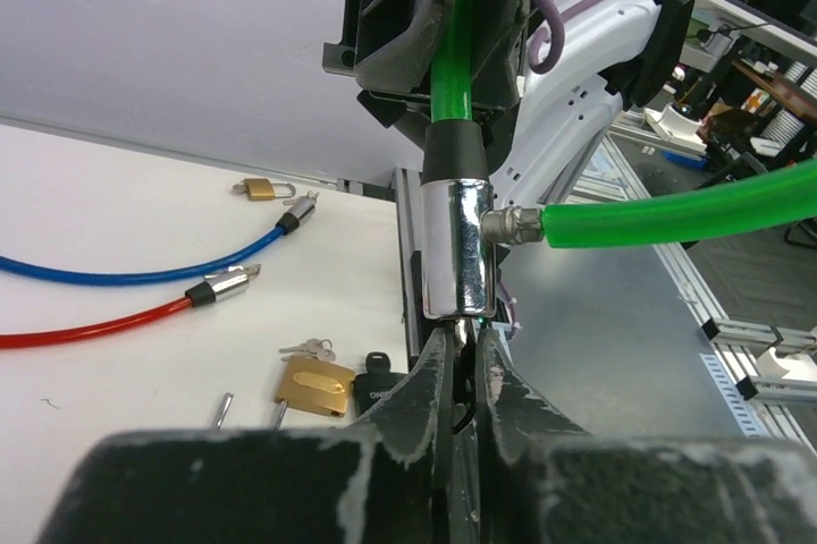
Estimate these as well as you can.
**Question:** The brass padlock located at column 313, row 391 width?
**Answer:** 68 mm

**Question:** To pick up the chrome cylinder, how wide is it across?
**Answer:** 20 mm

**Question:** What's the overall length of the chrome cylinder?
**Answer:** 38 mm

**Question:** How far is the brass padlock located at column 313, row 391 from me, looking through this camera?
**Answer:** 473 mm

